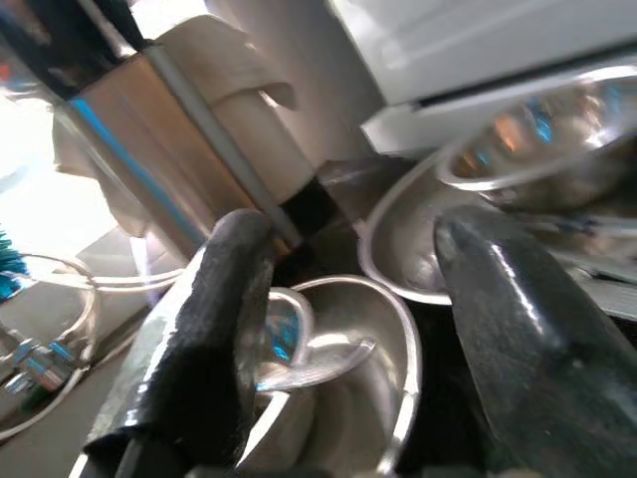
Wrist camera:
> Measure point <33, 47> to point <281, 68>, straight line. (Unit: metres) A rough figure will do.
Around 0.24 metres.
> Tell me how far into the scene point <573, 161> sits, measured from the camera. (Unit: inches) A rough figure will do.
Around 7 inches.
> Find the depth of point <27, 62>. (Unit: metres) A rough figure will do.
Around 0.33 metres.
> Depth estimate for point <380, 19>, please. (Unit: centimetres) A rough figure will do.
Around 42 centimetres.
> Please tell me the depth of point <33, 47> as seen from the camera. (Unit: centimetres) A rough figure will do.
Around 33 centimetres.
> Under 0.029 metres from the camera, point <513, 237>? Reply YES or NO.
NO.
